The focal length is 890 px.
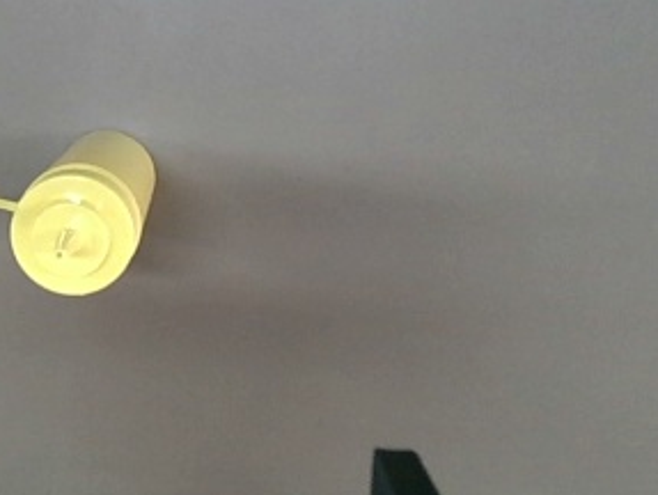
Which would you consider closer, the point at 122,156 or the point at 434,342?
the point at 122,156

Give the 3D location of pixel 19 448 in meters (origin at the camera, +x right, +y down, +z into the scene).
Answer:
(-0.219, 0.143, 0.619)

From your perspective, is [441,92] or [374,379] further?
[374,379]

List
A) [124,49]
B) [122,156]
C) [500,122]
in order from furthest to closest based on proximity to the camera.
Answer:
[500,122] > [124,49] > [122,156]

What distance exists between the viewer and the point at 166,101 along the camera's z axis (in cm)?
56.9

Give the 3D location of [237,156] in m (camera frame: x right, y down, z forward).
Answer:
(-0.061, -0.060, 0.584)

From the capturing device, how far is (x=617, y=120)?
60.6cm

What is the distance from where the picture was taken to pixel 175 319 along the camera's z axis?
60.7 centimetres

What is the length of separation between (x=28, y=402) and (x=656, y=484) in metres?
0.44

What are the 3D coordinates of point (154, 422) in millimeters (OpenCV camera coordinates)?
(-123, 122, 625)

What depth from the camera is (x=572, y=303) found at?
63.4 centimetres

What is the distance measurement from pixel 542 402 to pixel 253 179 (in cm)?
25.0

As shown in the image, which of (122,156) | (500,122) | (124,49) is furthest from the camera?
(500,122)

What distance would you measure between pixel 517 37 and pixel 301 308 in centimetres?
22.6

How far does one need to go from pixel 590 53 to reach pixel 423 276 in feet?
0.59

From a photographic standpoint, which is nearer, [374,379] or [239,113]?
[239,113]

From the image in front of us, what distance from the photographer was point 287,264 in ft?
1.99

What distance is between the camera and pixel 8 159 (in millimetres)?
567

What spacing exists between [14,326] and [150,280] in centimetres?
10.0

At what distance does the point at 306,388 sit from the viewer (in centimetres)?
62.9

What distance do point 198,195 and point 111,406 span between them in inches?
6.40

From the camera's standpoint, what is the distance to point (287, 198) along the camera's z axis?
594 millimetres

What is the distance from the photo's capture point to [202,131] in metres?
0.58
